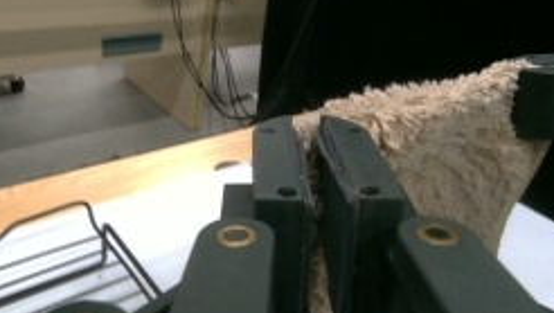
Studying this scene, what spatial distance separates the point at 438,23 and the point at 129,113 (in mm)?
1240

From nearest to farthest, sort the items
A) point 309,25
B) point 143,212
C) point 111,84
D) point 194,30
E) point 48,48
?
point 143,212, point 48,48, point 309,25, point 194,30, point 111,84

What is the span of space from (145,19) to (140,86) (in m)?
0.666

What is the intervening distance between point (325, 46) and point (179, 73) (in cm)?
63.7

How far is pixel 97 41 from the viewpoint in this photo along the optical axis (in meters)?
1.518

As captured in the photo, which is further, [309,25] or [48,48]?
[309,25]

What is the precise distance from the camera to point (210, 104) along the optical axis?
1960 mm

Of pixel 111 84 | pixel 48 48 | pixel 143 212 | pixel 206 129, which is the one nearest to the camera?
pixel 143 212

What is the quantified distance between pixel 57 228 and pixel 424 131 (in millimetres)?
386

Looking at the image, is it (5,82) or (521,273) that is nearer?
(521,273)

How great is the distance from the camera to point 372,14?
1.604 m

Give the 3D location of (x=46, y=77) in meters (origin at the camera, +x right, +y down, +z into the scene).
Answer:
(-1.048, -0.358, 2.151)

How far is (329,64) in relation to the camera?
1.691 meters

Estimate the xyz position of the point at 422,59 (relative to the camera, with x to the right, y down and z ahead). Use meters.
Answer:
(0.451, -0.304, 1.531)

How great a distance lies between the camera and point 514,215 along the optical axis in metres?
0.582

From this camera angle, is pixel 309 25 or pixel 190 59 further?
pixel 190 59

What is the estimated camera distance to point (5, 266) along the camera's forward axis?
1.288 feet

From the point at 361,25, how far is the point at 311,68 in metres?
0.219

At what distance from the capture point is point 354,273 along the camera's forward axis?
7.7 centimetres

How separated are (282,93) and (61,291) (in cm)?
134.2

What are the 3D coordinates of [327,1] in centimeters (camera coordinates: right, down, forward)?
(16.1, -49.9, 155.2)

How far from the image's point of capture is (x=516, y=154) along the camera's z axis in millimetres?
173

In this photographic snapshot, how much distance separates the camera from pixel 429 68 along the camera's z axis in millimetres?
1519
